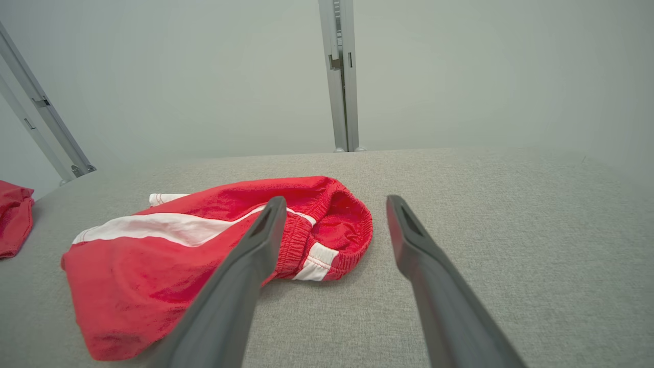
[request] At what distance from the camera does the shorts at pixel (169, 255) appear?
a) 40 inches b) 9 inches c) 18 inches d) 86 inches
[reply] b)
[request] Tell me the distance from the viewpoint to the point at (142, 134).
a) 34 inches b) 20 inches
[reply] a)
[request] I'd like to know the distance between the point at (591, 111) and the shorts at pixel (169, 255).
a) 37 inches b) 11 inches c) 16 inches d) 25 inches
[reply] a)
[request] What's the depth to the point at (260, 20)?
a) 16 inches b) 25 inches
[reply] b)
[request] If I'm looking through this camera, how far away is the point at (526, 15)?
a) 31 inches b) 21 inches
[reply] b)
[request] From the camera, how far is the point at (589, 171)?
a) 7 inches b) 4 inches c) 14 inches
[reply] c)
